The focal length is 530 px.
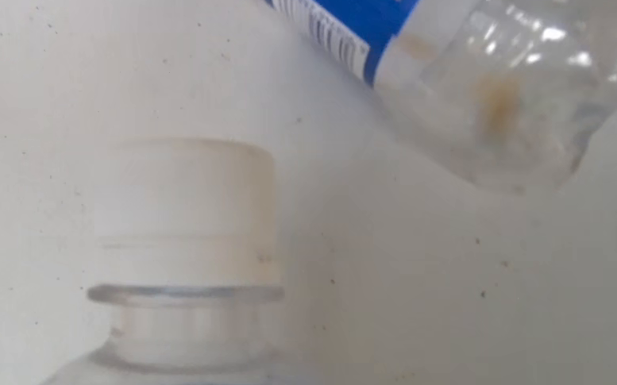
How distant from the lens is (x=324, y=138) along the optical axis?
178 mm

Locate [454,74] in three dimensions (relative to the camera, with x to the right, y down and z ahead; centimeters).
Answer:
(3.0, -2.3, 13.1)

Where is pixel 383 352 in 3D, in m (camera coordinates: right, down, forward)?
(0.021, 0.045, 0.166)

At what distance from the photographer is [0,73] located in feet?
0.630

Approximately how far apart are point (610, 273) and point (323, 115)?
0.290ft

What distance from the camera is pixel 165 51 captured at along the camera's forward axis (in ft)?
0.614

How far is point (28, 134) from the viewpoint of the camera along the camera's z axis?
0.607 ft

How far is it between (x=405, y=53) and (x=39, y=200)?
130 mm

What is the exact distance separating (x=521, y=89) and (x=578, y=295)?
68mm

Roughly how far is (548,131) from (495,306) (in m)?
0.056

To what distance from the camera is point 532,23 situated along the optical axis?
0.410 ft

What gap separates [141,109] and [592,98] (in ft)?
0.420

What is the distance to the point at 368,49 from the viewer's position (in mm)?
140

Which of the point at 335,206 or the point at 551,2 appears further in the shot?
the point at 335,206

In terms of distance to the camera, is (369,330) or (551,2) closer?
(551,2)

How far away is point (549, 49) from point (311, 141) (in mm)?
72

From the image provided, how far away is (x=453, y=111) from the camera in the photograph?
0.440 feet

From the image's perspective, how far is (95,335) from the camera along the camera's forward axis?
16.9 centimetres

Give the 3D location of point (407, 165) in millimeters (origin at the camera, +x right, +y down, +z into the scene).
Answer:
(28, -7, 176)

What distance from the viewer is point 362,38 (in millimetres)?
140
